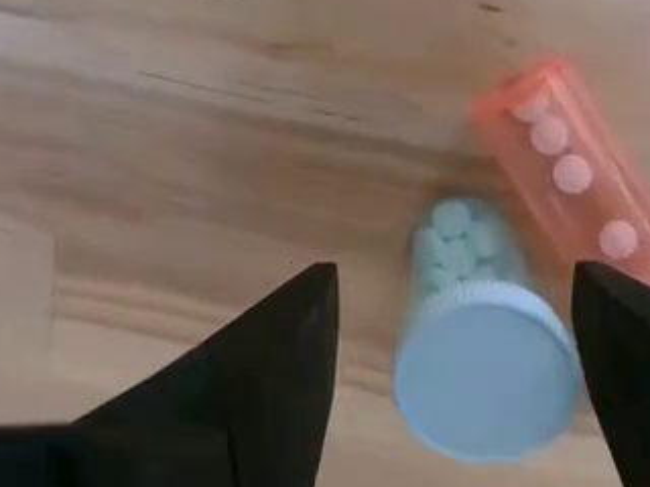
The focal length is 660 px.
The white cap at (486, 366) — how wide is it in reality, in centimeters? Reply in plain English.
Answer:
In reality, the white cap at (486, 366) is 3 cm wide.
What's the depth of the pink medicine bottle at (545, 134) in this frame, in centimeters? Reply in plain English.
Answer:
The pink medicine bottle at (545, 134) appears at a camera distance of 15 cm.
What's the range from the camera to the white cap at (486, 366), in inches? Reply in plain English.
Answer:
The range from the camera to the white cap at (486, 366) is 4 in.
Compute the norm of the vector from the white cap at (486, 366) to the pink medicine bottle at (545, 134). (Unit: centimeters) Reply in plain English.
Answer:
The 3D distance between the white cap at (486, 366) and the pink medicine bottle at (545, 134) comes to 6 cm.
